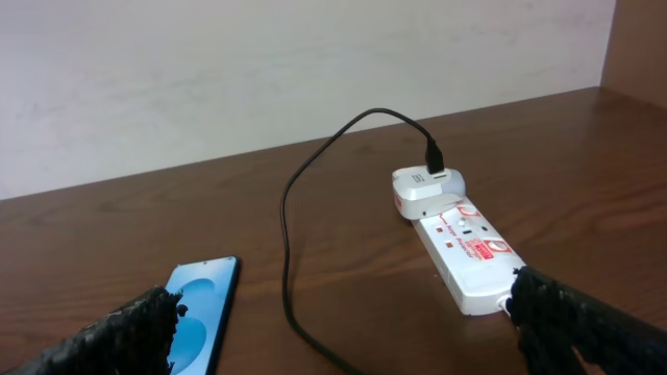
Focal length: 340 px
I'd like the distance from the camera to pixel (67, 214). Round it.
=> Estimated at 51 cm.
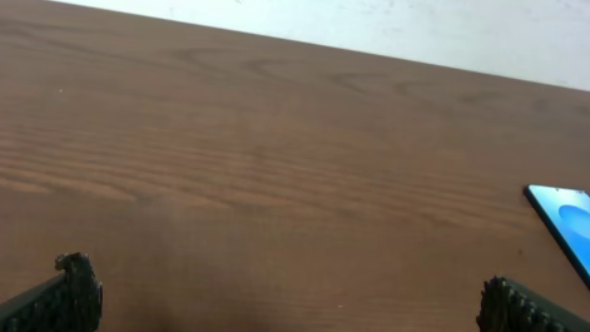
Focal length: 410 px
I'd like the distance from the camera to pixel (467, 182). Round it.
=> Estimated at 43 cm.
